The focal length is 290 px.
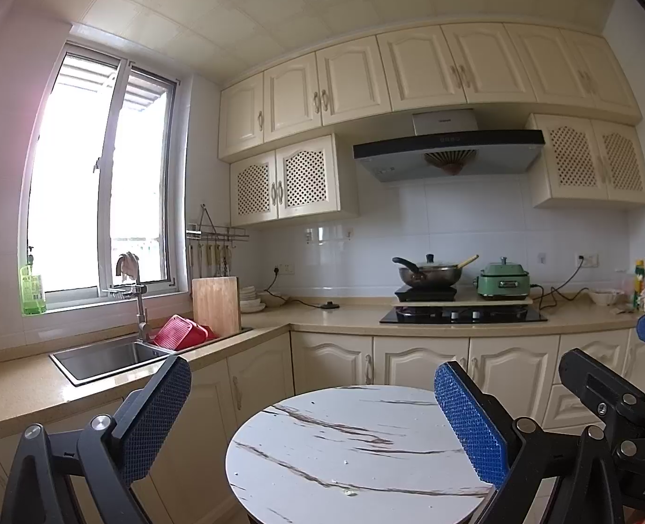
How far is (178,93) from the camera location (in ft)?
5.117

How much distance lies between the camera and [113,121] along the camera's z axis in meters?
1.145

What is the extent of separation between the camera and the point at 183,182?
1528 mm

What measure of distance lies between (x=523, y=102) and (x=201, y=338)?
1.801 metres

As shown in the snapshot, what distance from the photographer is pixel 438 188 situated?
63.43 inches

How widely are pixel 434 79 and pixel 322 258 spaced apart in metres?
1.294

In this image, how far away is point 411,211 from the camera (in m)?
1.683

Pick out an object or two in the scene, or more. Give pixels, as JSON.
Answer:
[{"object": "round table", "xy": [310, 503]}]

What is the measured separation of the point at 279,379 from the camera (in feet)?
4.242

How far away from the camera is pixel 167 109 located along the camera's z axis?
5.019 feet

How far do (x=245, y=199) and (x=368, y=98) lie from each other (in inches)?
38.78

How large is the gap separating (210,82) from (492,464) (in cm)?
224.1

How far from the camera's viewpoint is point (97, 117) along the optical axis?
110.5 centimetres

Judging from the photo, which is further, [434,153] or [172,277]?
[172,277]

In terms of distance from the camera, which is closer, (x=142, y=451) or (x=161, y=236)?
(x=142, y=451)

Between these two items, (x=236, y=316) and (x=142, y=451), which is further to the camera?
(x=236, y=316)

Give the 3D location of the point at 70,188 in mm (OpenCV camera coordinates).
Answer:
(-1239, -394, 1023)

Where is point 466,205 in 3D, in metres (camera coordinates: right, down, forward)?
(0.835, -0.334, 1.542)
